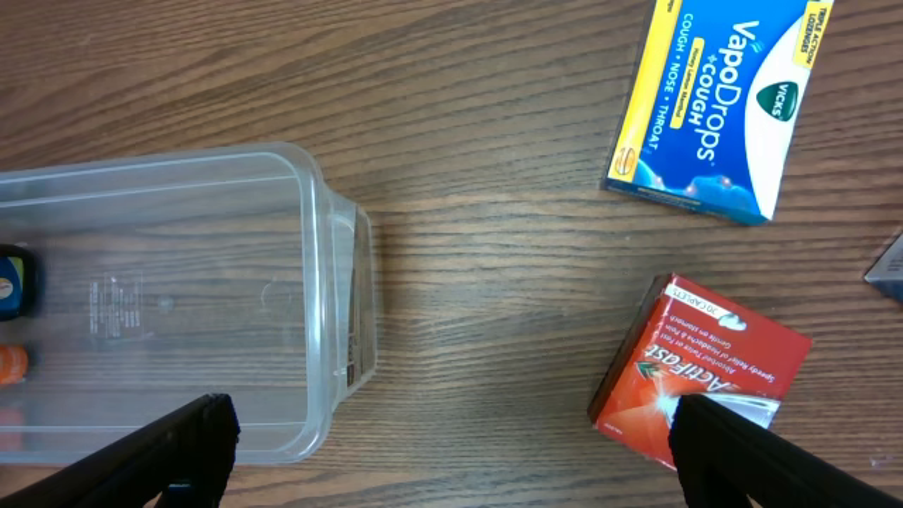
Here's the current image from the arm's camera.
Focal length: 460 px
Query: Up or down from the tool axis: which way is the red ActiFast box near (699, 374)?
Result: down
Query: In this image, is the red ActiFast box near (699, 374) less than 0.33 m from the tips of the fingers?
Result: yes
